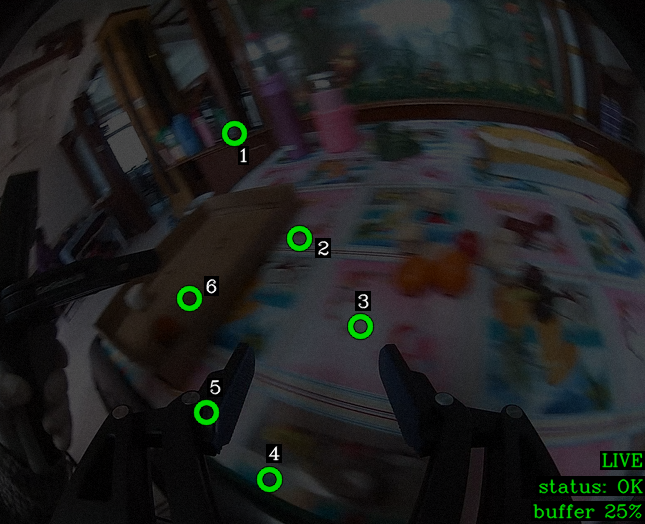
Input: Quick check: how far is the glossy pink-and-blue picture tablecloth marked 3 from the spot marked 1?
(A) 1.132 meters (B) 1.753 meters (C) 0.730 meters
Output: B
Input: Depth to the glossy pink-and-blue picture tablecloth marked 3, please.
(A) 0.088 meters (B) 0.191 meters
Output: B
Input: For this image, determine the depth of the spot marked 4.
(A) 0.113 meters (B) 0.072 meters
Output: A
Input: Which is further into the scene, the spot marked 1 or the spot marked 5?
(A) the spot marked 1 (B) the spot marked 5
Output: A
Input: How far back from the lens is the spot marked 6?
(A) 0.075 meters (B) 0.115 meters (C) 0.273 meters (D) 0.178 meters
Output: C
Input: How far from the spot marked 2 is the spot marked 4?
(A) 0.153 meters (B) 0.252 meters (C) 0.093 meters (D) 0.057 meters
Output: B
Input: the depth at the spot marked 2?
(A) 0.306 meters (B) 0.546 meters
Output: A
